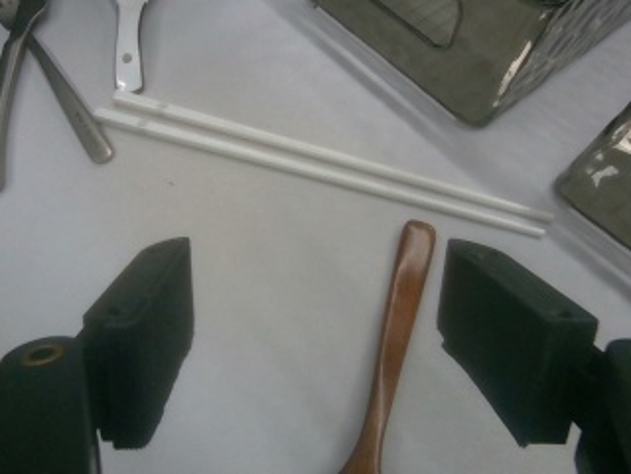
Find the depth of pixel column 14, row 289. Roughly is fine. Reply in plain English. It's about 193 mm away.
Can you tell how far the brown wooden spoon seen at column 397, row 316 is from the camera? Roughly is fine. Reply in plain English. Somewhere near 192 mm.
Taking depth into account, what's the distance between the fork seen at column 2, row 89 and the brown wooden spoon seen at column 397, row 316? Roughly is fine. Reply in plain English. Approximately 260 mm.
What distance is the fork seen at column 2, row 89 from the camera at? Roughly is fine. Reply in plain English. It's roughly 241 mm from the lens.
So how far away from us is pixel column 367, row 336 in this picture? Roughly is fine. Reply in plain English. Maybe 193 mm.
